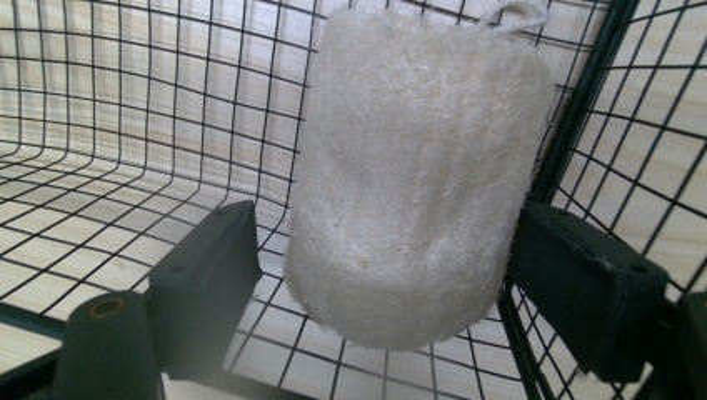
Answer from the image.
**Where along the depth axis is the spot at (581, 299), counting from the camera? Roughly is fine.**
70 mm

**Could you work out the distance between the spot at (22, 160) and the spot at (84, 252)? Roughly is fine.**
53 mm

**Does the spot at (636, 355) appear deeper in the image than the spot at (27, 117)? (yes/no)**
no

**depth from camera for the spot at (237, 39)
Roughly is fine.**
138 mm

